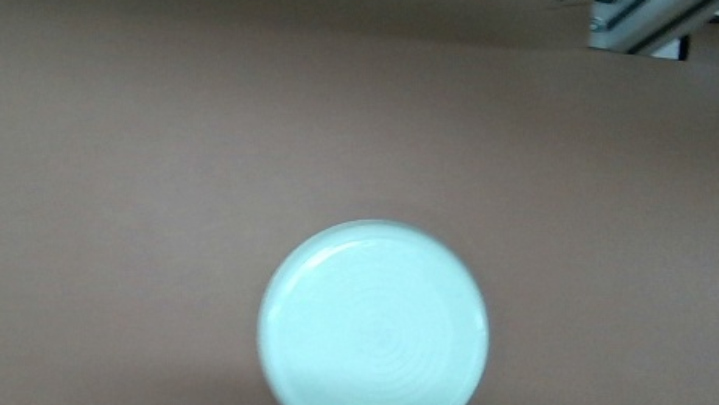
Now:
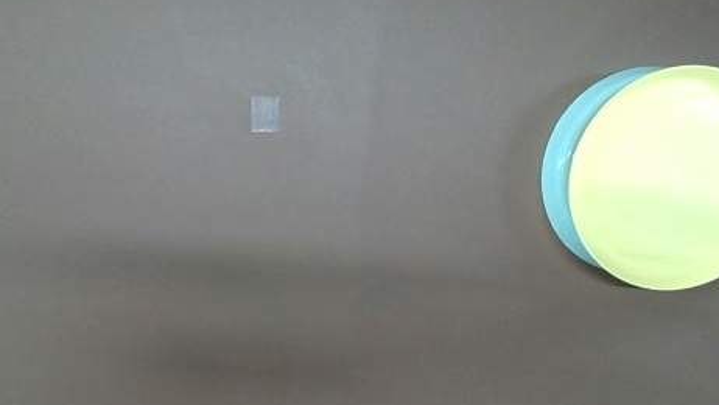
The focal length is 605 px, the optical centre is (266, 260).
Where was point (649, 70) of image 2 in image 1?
[358, 227]
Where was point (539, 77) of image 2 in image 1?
[247, 231]
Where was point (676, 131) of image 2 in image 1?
[390, 292]
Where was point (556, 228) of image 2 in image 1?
[274, 397]
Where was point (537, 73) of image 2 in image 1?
[246, 228]
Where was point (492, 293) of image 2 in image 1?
out of view
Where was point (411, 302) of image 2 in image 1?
out of view
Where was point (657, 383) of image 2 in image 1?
out of view
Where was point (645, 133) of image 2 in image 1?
[353, 293]
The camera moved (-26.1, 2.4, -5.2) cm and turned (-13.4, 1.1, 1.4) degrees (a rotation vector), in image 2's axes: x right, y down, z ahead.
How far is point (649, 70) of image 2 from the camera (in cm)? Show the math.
Same point in image 1: (358, 227)
Lens distortion: small
Without the rotation = (358, 227) rotated by (13.4, -1.1, -1.4) degrees = (347, 79)
Disparity in x = 347 − 649 = -302 px
Pixels from centre = 347 − 266 = 81 px
Depth = (focal length × move right − pixels from centre × move ahead) ÷ disparity = (605 × (-26.1) − 81 × (-5.2)) ÷ (-302) = (-15790.5 − (-421.2)) ÷ (-302) = -15369.3 ÷ (-302) = 50.9 cm
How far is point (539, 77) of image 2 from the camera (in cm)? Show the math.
Same point in image 1: (247, 231)
Lens distortion: small
Without the rotation = (247, 231) rotated by (13.4, -1.1, -1.4) degrees = (232, 85)
Disparity in x = 232 − 539 = -307 px
Pixels from centre = 232 − 266 = -34 px
Depth = (focal length × move right − pixels from centre × move ahead) ÷ disparity = (605 × (-26.1) − (-34) × (-5.2)) ÷ (-307) = (-15790.5 − 176.8) ÷ (-307) = -15967.3 ÷ (-307) = 52.0 cm
